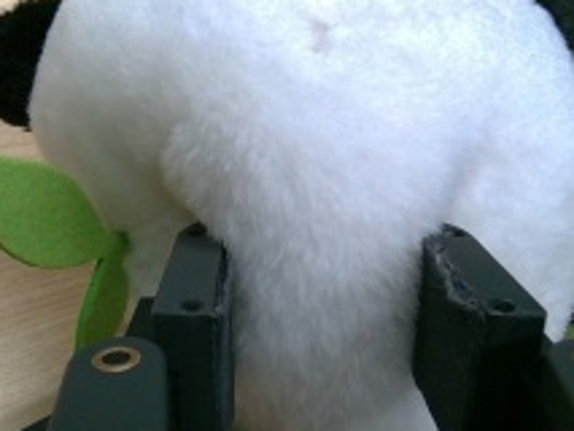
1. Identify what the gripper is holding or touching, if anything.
a white plush toy
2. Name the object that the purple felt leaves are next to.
The felt leaves are green, not purple, and they are next to a white plush toy.
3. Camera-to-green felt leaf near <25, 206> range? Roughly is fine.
Maybe 0.12 m.
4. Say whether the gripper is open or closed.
The gripper is open, with its two fingers spread well apart.
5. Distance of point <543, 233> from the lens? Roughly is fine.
About 0.10 m from the camera.
